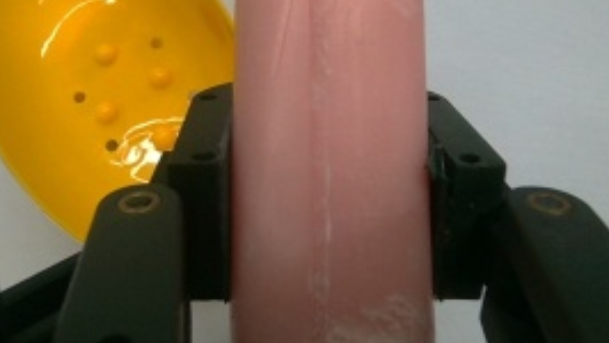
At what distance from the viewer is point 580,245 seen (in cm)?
6.8

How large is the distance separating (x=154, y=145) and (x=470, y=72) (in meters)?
0.13

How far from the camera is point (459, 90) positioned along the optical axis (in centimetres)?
20.0

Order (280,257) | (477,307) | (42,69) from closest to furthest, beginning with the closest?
1. (280,257)
2. (42,69)
3. (477,307)

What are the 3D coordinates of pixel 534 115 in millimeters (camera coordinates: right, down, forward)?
(92, -23, 201)

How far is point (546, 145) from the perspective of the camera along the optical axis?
0.20 metres

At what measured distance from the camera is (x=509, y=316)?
76 millimetres

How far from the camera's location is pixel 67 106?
0.16m

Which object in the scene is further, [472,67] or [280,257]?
[472,67]

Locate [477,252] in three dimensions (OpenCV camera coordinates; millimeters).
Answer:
(28, 13, 82)

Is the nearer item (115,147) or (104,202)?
(104,202)

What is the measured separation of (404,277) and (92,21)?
14.0 centimetres

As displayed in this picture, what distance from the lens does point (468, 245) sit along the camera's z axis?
8.1 cm

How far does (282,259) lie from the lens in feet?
0.25

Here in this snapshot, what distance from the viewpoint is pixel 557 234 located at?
7.1 cm

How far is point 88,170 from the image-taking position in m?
0.16

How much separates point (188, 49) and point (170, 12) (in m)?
0.01

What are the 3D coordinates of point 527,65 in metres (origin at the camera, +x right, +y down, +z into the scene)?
(0.091, -0.044, 0.204)

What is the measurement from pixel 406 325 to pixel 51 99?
5.27 inches

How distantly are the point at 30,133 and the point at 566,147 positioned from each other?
19.4 centimetres

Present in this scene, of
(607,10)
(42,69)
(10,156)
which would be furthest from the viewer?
(607,10)

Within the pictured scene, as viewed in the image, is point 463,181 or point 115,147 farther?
point 115,147
